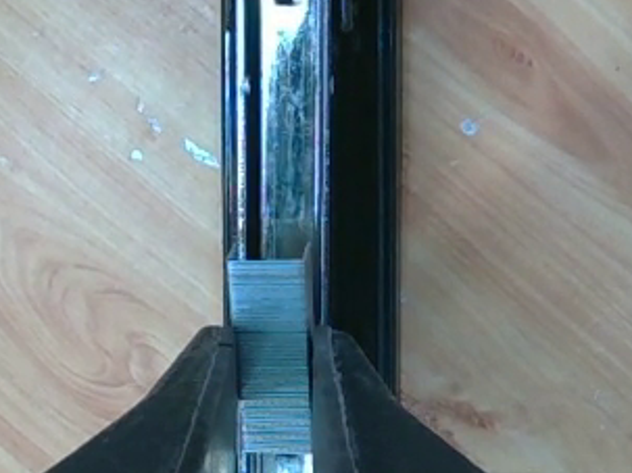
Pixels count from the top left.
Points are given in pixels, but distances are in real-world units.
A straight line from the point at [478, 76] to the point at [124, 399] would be 10.4 centimetres long.
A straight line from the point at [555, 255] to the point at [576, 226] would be 0.7 centimetres long.
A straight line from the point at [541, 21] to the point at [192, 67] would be 6.8 centimetres long.
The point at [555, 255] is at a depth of 17.8 centimetres.
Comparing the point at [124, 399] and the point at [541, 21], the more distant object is the point at [124, 399].
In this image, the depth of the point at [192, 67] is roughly 18.0 centimetres.
